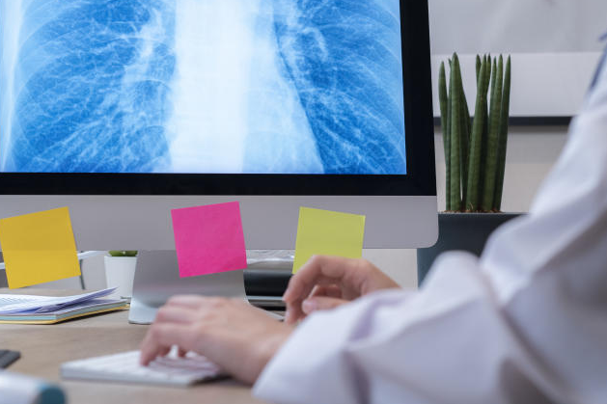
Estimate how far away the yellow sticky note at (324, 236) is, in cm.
93.4
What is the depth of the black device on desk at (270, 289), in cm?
113.5
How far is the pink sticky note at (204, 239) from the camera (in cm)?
92.0
